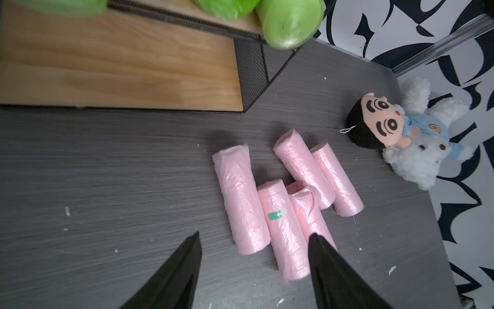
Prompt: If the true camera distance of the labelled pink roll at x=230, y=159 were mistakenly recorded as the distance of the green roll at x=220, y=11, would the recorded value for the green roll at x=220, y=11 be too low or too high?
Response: Too high

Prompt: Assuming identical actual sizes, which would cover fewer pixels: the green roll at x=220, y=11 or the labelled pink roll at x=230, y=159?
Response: The labelled pink roll

